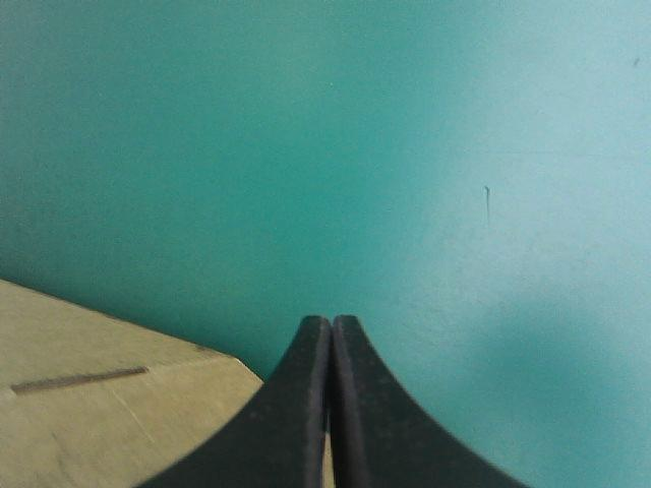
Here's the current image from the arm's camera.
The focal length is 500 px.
**Depth ordering question: the surface at x=611, y=313 in front of the surface at x=135, y=172 relative to the camera?**
Yes.

**Report the point-to-point distance between the surface at x=646, y=93 and the surface at x=505, y=142.**
6.7 cm.

**Given 20 cm, is the surface at x=505, y=142 nearer the camera than that?**
No.

**Could you estimate how far the surface at x=272, y=219 is from the camera?**
31.3 cm.

**Which object lies further away from the lens, the surface at x=646, y=93 or the surface at x=224, y=201?**
The surface at x=224, y=201.

